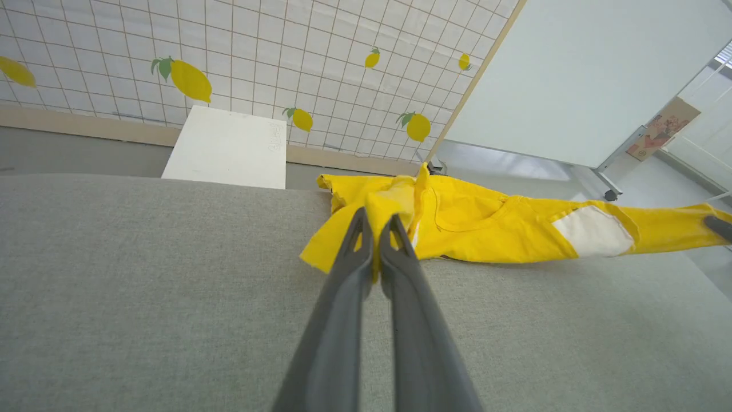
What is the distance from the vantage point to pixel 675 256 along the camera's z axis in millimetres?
476

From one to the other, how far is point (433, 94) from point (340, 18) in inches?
12.33

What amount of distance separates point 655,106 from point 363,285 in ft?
5.83

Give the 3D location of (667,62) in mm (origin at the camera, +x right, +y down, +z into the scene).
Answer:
(1189, -527, 1025)

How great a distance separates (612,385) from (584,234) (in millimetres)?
138

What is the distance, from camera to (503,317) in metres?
0.25

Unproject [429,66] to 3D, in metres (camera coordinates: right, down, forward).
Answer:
(0.159, -0.328, 0.699)

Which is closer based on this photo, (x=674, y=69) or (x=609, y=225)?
(x=609, y=225)

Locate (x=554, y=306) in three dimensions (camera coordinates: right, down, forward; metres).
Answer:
(0.192, 0.113, 0.277)

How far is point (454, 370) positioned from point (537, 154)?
1499 millimetres

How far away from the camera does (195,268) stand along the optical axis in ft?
0.65

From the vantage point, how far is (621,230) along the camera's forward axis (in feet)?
0.91

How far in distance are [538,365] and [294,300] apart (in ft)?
0.68

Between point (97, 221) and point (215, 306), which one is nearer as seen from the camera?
point (215, 306)

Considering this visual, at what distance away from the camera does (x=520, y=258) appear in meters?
0.29

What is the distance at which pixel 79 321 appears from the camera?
0.15m

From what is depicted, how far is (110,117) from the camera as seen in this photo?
645mm

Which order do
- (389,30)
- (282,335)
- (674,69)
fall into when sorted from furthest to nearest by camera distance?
(674,69), (389,30), (282,335)

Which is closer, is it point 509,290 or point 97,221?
point 97,221

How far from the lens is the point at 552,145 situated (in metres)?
1.27

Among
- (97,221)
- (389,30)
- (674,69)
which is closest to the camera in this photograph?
(97,221)

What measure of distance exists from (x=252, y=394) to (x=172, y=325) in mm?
66

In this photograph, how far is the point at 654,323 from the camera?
12.30 inches
